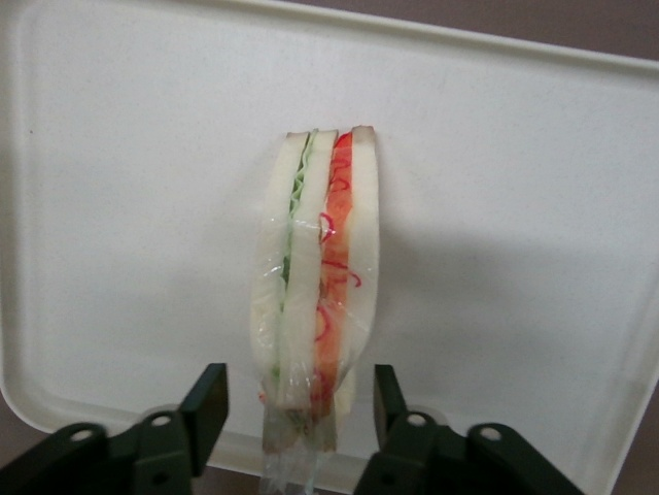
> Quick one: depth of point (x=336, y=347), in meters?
around 0.155 meters
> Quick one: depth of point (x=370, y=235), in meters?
around 0.160 meters
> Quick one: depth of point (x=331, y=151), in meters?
around 0.187 meters
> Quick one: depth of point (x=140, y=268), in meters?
around 0.236 meters
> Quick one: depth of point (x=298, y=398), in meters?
around 0.156 meters
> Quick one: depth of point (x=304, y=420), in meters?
around 0.158 meters
